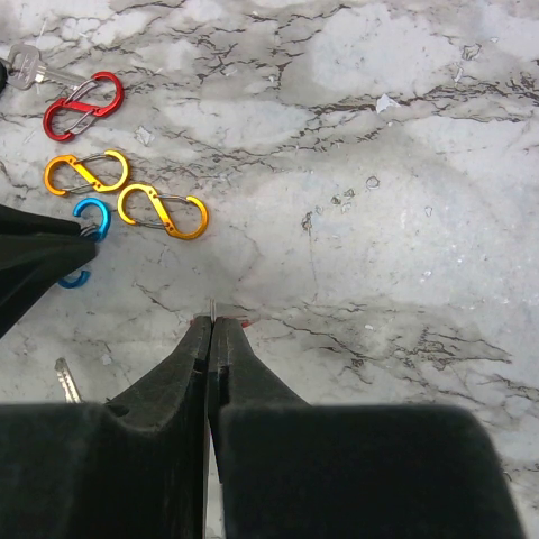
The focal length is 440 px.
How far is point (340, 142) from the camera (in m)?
0.213
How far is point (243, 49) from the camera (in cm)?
22.3
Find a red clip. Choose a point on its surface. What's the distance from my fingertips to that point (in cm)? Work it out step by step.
Where the fingertips would meet: at (215, 325), depth ≈ 14.9 cm
Red clip: at (65, 103), depth ≈ 24.1 cm
Forward = object depth - fingertip depth = 24.1 - 14.9 = 9.2 cm
Right of the fingertips ≈ -8.7 cm
Down from the fingertips ≈ -11.0 cm
Total distance = sqrt(forward^2 + right^2 + down^2) = sqrt(9.2^2 + (-8.7)^2 + (-11.0)^2) = 16.8 cm
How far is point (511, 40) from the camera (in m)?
0.195
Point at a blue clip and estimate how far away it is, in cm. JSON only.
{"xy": [97, 235], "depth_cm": 24.1}
